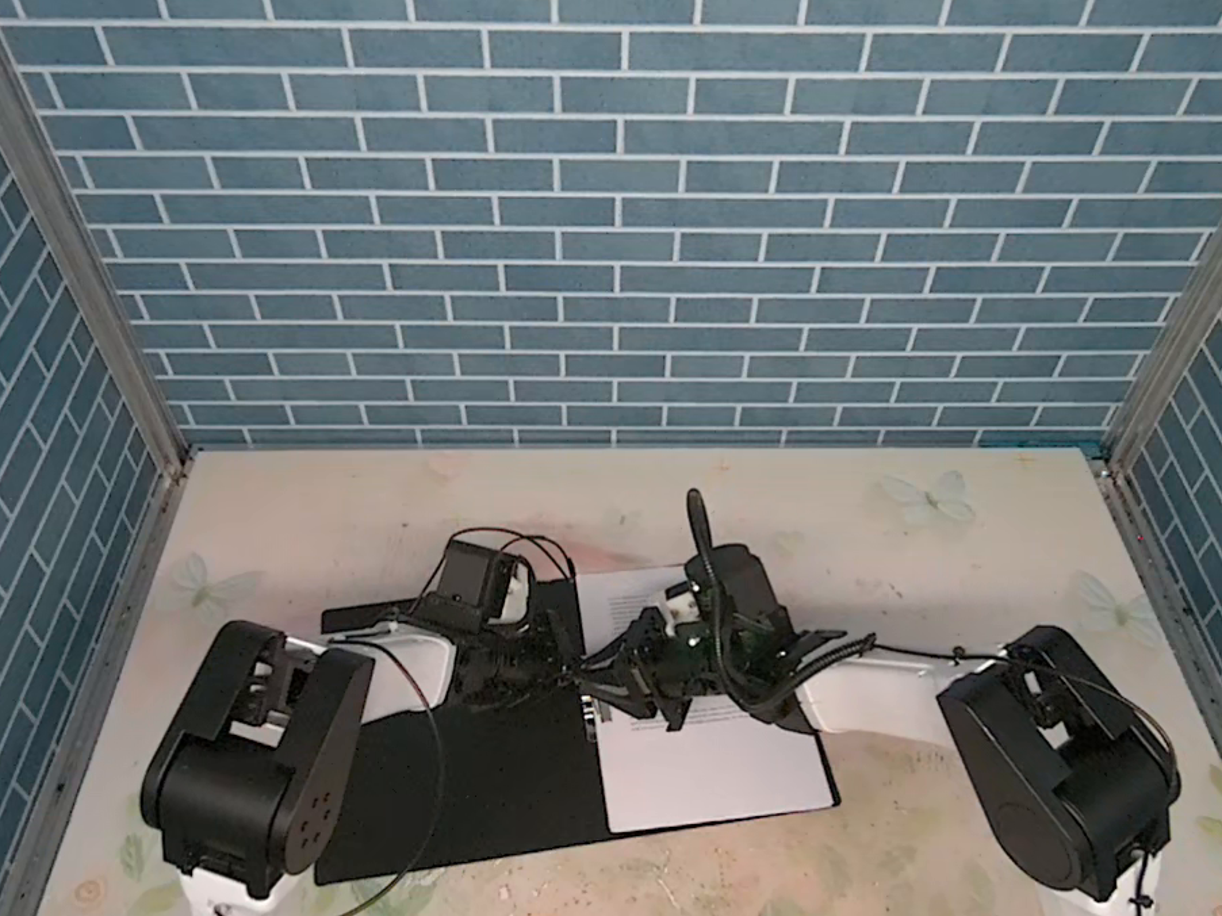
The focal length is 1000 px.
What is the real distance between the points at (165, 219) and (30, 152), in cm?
13.1
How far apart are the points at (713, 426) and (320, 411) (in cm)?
49.4
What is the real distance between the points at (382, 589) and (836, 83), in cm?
68.9
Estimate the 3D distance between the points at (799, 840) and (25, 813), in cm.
74.9
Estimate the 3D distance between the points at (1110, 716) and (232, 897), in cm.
51.2
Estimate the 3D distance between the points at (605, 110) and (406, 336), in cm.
35.6
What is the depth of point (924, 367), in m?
1.19
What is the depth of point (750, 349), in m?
1.17
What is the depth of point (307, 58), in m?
0.91
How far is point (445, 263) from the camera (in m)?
1.07
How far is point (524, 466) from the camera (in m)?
1.24
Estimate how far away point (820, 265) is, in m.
1.08
